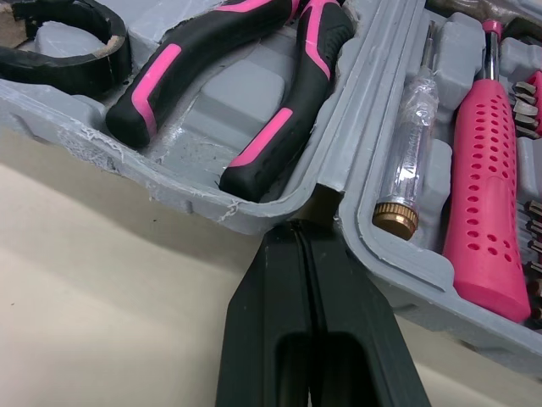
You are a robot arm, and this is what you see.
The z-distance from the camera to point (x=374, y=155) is 99 millimetres.
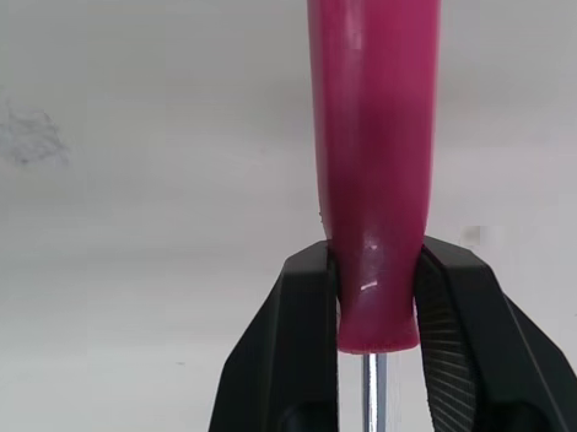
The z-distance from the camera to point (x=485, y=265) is 76 millimetres.
